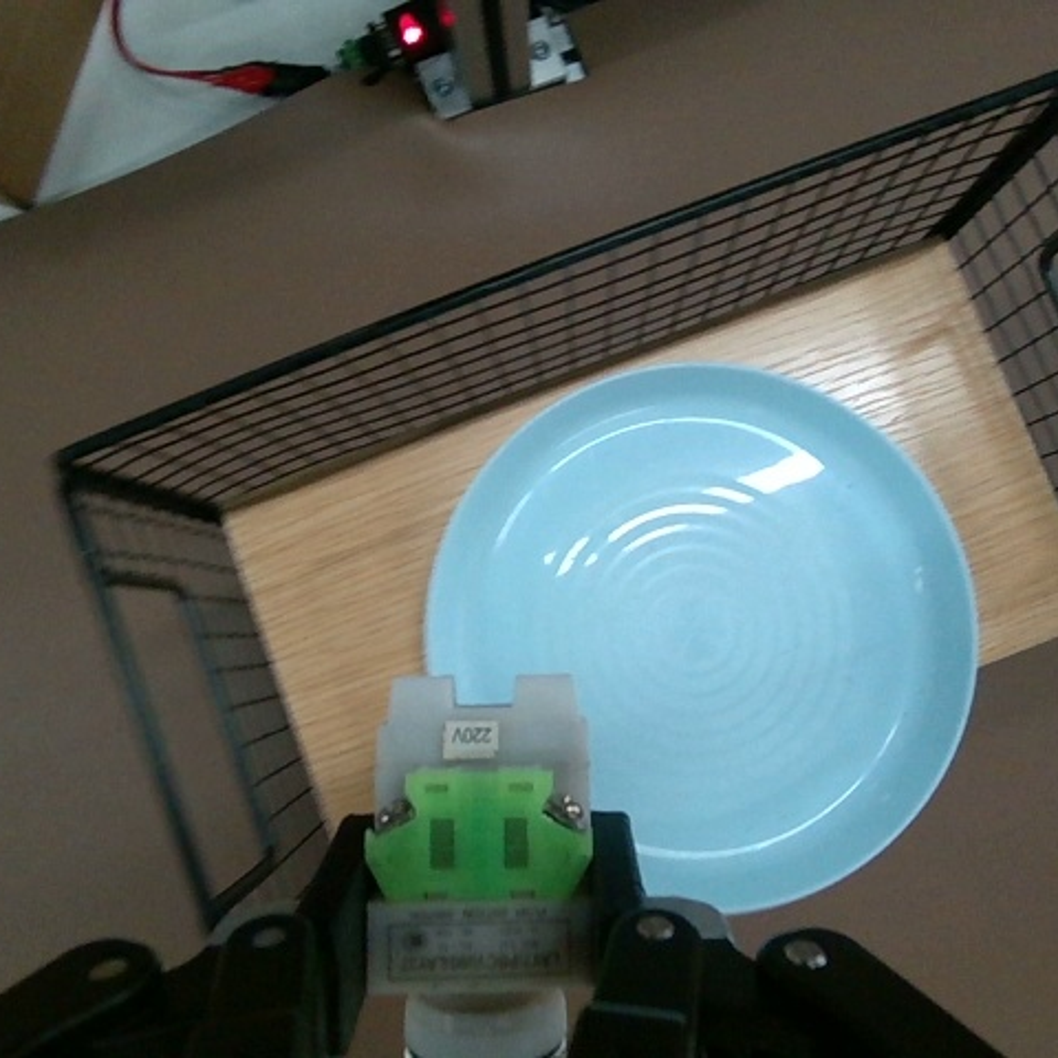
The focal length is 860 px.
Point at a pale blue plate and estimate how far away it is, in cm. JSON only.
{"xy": [697, 538], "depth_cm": 30.6}
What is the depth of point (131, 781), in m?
0.47
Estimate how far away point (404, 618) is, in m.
0.31
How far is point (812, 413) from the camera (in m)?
0.30
